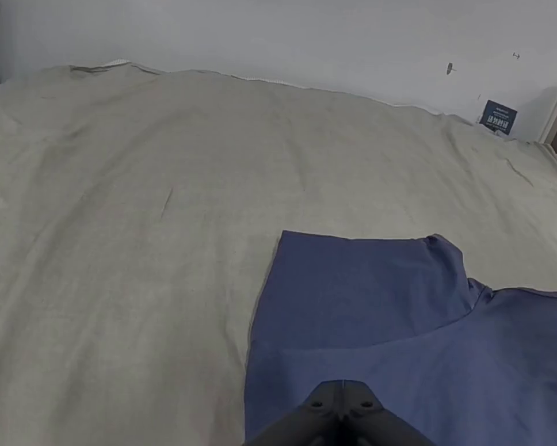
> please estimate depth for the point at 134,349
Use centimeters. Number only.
19.9
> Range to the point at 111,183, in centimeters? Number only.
34.5
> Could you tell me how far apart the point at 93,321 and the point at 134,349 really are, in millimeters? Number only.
41
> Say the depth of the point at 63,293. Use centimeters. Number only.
22.1
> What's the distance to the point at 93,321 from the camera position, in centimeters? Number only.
20.9
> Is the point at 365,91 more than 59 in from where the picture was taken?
No
